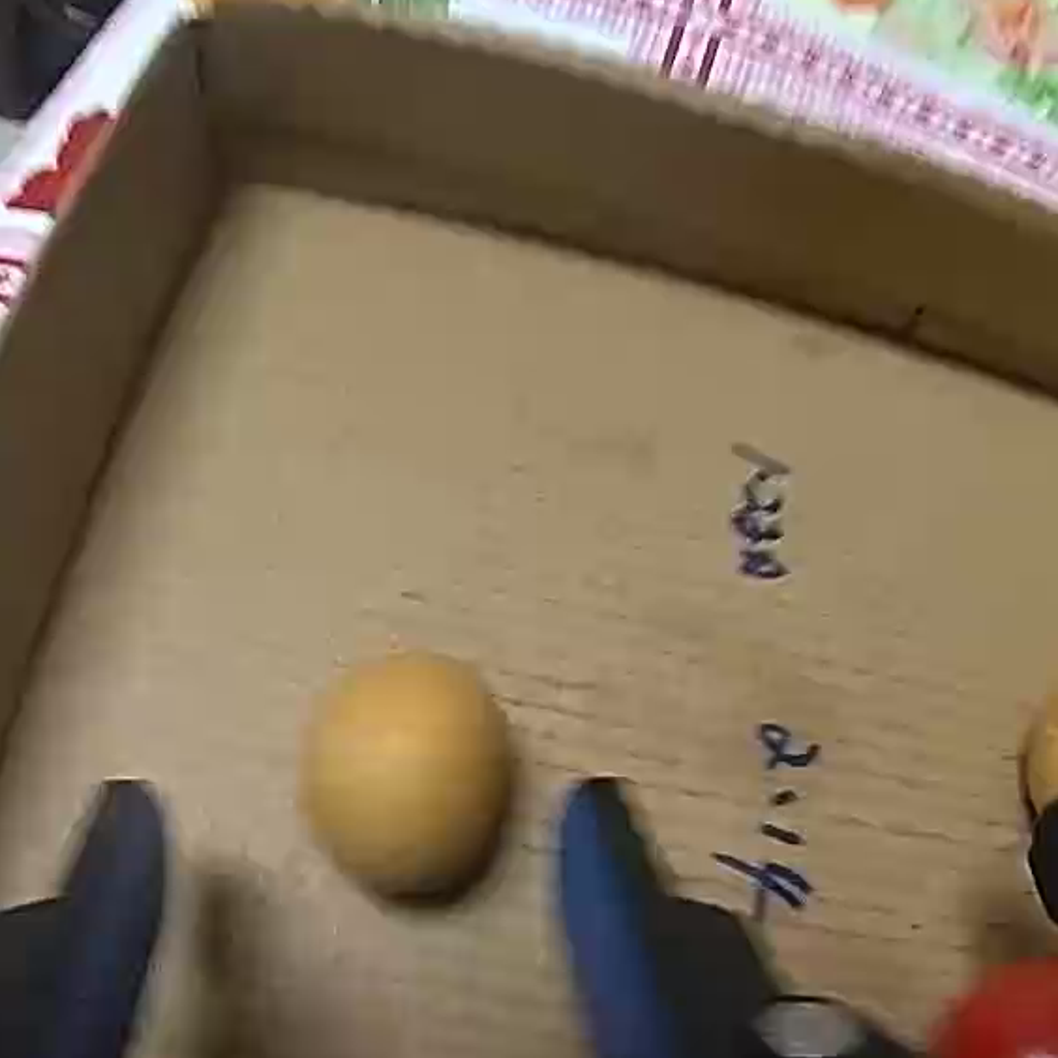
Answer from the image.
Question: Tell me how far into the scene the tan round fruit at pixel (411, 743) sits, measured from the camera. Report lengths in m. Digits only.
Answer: 0.127

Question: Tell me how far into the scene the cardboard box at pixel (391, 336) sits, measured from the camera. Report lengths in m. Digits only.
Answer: 0.182

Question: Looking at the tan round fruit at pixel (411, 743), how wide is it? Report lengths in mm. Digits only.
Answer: 24

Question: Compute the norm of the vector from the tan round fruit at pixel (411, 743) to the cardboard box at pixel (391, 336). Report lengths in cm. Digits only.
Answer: 7.7

